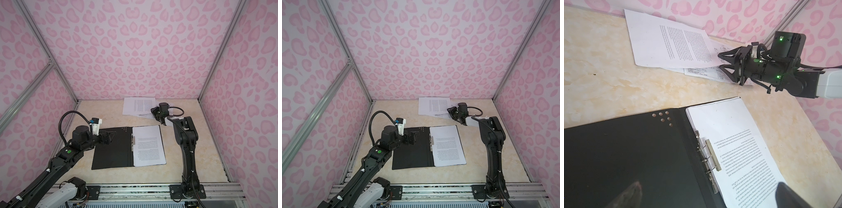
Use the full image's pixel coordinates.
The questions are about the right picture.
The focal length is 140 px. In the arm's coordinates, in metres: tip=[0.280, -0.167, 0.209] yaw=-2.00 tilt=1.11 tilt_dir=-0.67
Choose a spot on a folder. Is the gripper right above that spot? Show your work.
Folder: pixel (611, 158)
Spot straight below the gripper: (655, 203)
Error right in the picture: about -0.087 m
Error up in the picture: about 0.061 m
Picture right, in the arm's axes = (cos(yaw), sin(yaw)) = (cos(-2.00), sin(-2.00)) = (-0.416, -0.909)
Picture up, in the arm's axes = (-sin(yaw), cos(yaw)) = (0.909, -0.416)
Move = error right * picture right + error up * picture up = -0.087 * (-0.416, -0.909) + 0.061 * (0.909, -0.416) = (0.092, 0.054) m
New position = tip + move = (0.280, -0.167) + (0.092, 0.054) = (0.372, -0.113) m
Distance to move = sqrt(0.092^2 + 0.054^2) = 0.107 m
Lined up (within 0.02 m)? 0.107 >= 0.02, so no
